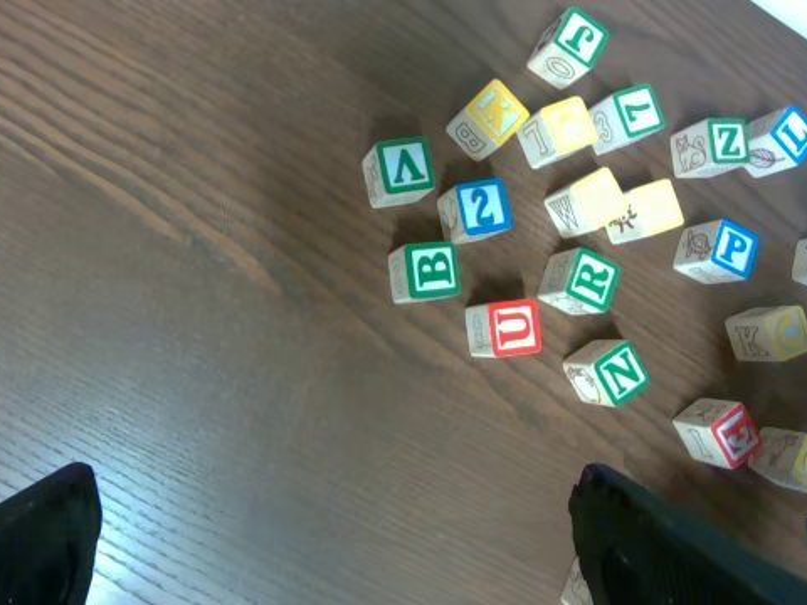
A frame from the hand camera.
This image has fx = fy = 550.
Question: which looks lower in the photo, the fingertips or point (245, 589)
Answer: point (245, 589)

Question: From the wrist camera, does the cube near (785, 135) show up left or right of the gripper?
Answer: right

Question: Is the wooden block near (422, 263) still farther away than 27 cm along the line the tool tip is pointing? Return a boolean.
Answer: false

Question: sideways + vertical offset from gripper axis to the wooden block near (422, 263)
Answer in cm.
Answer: right by 4.9 and down by 3.9

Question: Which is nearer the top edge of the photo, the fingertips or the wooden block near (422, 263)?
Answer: the wooden block near (422, 263)

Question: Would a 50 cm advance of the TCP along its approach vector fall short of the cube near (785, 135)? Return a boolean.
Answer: false

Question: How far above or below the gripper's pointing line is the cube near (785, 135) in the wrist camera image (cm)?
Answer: up by 1.6

